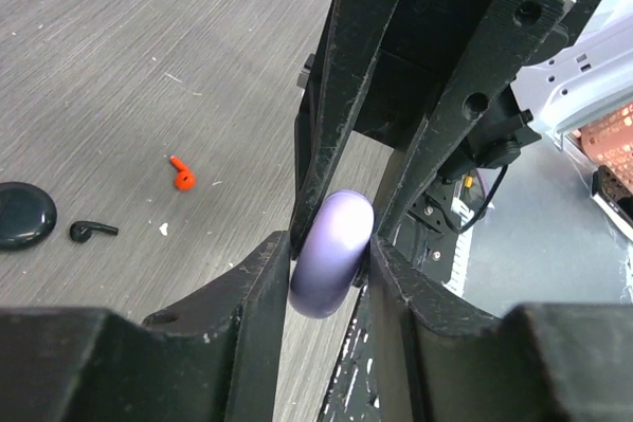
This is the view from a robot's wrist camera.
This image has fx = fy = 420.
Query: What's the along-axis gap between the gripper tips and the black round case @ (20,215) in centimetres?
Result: Something like 8.0 centimeters.
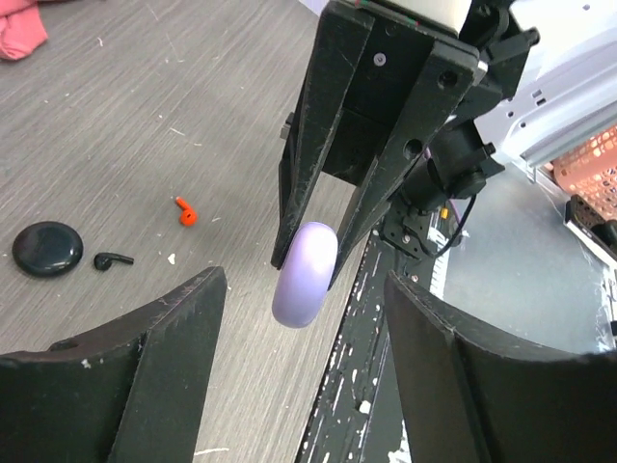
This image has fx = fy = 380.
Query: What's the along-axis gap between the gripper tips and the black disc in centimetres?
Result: Something like 10.0 centimeters.
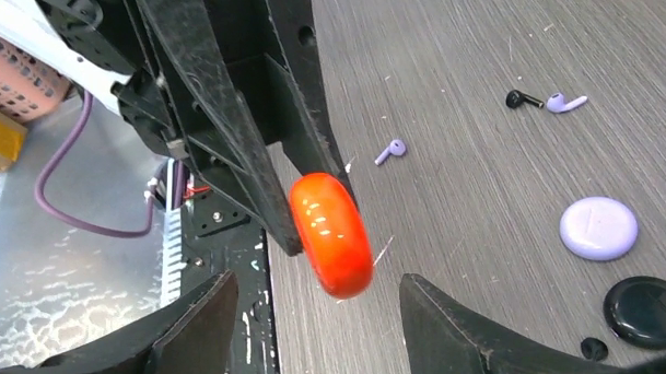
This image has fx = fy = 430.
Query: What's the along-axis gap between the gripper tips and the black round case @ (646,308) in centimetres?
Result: Something like 5.6 centimeters.
